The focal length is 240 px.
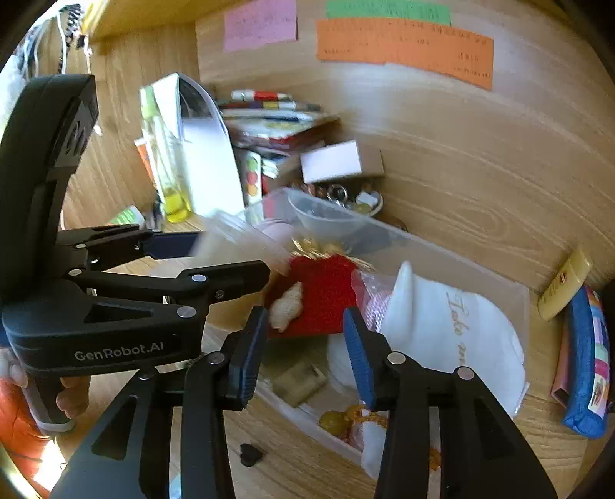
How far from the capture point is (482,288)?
15.3 centimetres

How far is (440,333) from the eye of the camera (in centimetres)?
9.9

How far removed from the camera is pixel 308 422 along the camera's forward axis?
85 millimetres

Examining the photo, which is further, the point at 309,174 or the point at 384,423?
the point at 309,174

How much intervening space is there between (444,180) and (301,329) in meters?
0.23

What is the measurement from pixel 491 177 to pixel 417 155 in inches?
3.69

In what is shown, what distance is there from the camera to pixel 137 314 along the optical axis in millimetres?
61

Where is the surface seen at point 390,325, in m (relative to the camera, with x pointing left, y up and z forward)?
(-0.044, -0.035, 0.112)

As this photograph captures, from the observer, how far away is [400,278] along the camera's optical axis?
0.12 metres

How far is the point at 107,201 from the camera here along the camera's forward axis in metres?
0.29

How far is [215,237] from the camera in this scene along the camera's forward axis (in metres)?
0.14

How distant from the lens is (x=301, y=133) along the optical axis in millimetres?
230

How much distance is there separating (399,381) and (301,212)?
8.08 inches

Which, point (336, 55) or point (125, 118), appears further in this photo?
point (125, 118)

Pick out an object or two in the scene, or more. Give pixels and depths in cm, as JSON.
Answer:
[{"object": "tan block", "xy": [300, 382], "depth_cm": 15.6}]

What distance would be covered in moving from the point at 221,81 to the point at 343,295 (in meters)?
0.41

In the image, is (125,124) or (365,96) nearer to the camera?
(365,96)

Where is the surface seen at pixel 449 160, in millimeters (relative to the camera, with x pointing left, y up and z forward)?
(-164, 107, 216)
